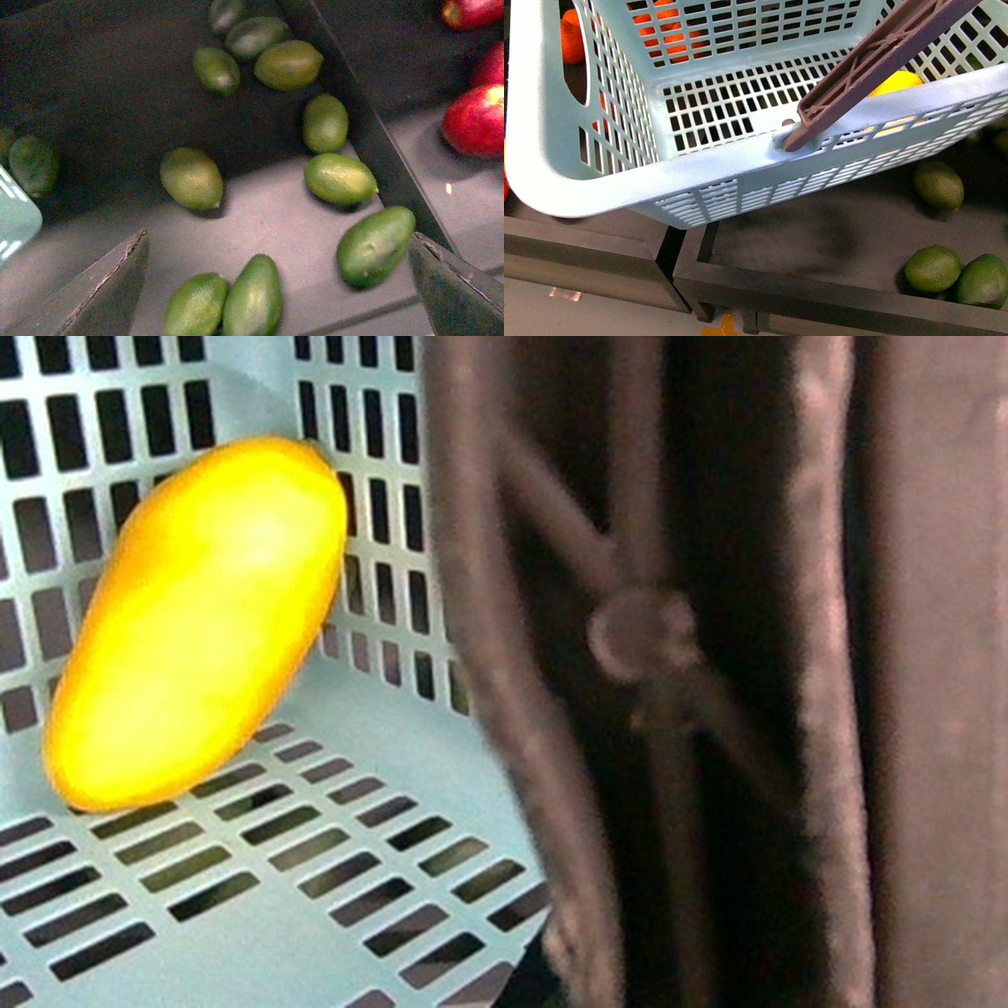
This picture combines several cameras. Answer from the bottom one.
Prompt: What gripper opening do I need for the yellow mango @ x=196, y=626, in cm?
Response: The yellow mango @ x=196, y=626: about 5.8 cm.

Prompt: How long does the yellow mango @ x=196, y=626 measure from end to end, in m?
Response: About 0.115 m.

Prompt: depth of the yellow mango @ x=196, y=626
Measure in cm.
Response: About 28.6 cm from the camera.

